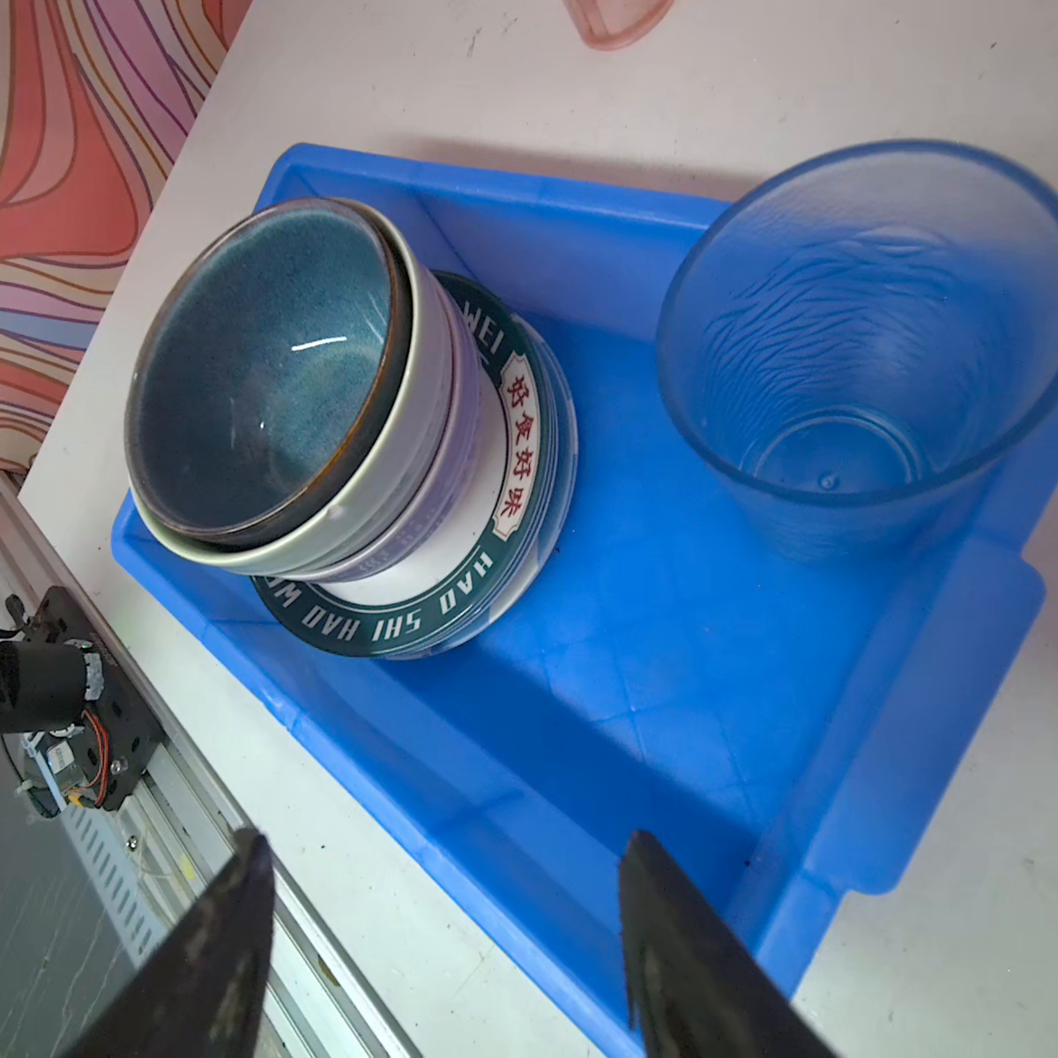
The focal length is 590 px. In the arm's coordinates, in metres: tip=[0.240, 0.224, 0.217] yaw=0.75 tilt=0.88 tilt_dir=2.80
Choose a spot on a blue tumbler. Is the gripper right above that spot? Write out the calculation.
Blue tumbler: at (895, 343)
Where the gripper would land: (659, 763)
Offset right in the image ≈ 0.103 m
Offset up in the image ≈ 0.135 m
Image right, in the arm's axes = (cos(yaw), sin(yaw)) = (cos(0.75), sin(0.75)) = (0.732, 0.682)
Image up, in the arm's axes = (-sin(yaw), cos(yaw)) = (-0.682, 0.732)
Move = offset right × image right + offset up × image up = 0.103 × (0.732, 0.682) + 0.135 × (-0.682, 0.732) = (-0.017, 0.169) m
Goal = tip + move = (0.240, 0.224) + (-0.017, 0.169) = (0.223, 0.393) m
Distance to move = √((-0.017)² + 0.169²) = 0.170 m
Lined up (within 0.02 m)? 0.170 ≥ 0.02, so no
